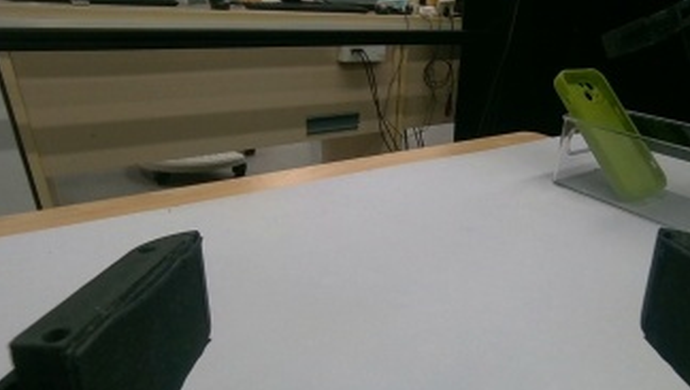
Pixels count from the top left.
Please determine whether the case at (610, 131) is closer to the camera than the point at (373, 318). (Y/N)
N
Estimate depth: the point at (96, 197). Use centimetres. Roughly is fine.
About 192 cm.
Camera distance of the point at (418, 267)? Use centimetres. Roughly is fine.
33 cm from the camera.
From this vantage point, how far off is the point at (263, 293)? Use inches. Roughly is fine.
The point at (263, 293) sits about 12 in away.
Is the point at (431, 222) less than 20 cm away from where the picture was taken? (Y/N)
N
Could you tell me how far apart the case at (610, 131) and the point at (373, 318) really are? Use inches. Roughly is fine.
My estimate is 12 in.
